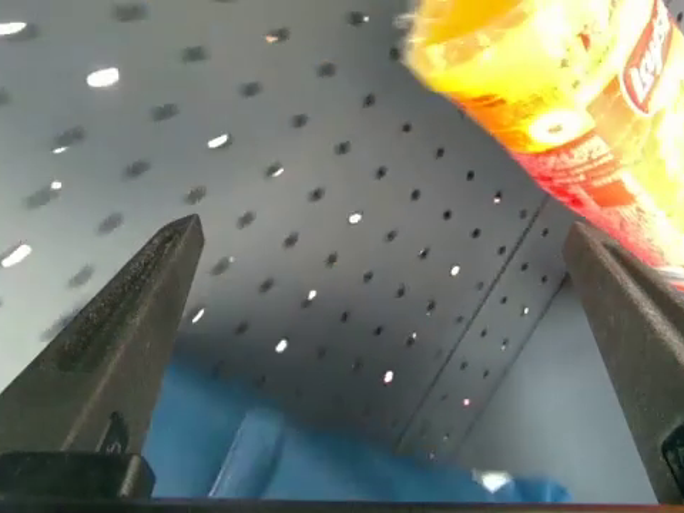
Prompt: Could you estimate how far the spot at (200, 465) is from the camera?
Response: Depth: 192 mm.

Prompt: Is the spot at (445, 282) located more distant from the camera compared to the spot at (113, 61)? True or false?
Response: True.

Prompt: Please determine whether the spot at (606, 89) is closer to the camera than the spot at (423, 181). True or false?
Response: True.

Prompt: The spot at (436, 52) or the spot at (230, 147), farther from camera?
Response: The spot at (230, 147) is deeper.

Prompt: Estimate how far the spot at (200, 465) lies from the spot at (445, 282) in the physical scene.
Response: That's roughly 165 mm.

